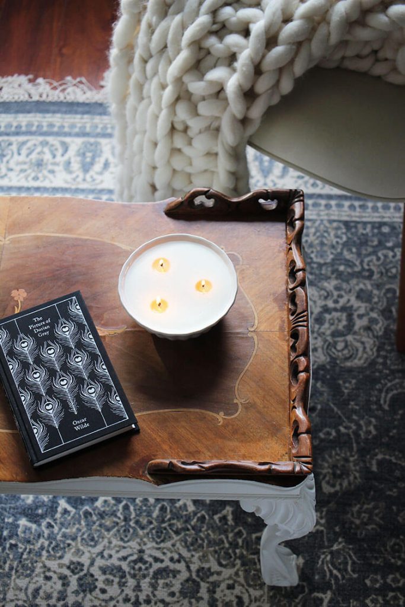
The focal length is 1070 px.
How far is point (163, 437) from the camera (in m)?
1.272
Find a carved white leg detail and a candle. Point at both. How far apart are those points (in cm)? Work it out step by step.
Carved white leg detail: at (282, 529), depth ~ 136.6 cm
Candle: at (178, 285), depth ~ 133.6 cm
Offset in the image plane ~ 33.9 cm
Depth offset = 136.6 - 133.6 = 3.0 cm
Total distance = sqrt(offset in the image plane**2 + depth offset**2) = sqrt(33.9**2 + 3.0**2) = 34.0 cm
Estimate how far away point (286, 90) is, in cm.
148.7
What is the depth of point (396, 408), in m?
1.686
